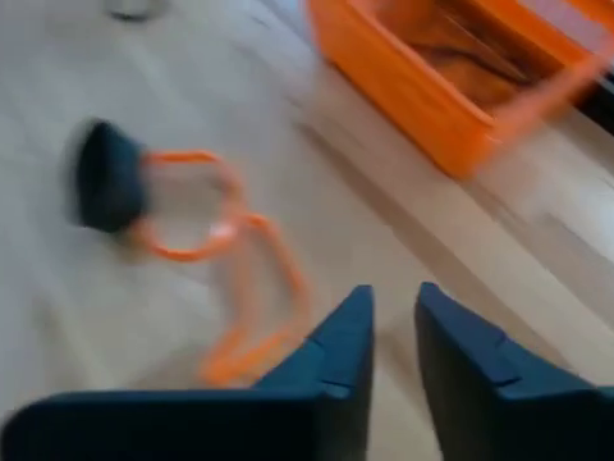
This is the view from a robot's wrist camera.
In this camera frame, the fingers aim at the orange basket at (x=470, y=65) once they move up.
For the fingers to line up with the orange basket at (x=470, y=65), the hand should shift 2.1 in to the right.
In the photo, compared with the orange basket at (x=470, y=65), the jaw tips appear lower.
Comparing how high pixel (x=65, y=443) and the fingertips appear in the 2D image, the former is lower.
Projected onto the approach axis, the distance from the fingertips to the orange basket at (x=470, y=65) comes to 6.7 in.
